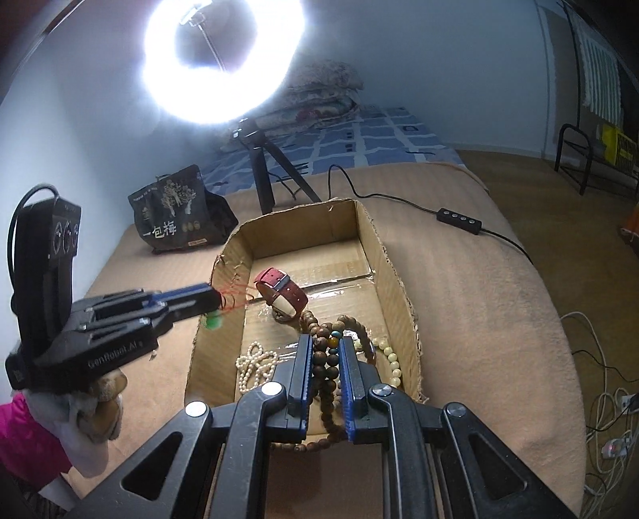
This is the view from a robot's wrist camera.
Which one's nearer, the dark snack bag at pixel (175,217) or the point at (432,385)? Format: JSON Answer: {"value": "point at (432,385)"}
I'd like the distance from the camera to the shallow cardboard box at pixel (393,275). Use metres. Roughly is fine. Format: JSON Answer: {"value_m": 0.20}
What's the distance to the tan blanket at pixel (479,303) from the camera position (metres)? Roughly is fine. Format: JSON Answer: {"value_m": 0.23}
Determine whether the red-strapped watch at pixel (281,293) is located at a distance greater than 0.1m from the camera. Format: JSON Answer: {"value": true}
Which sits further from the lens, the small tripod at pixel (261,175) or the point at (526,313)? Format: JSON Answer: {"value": "small tripod at pixel (261,175)"}
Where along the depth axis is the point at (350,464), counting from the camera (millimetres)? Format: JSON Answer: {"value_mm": 154}
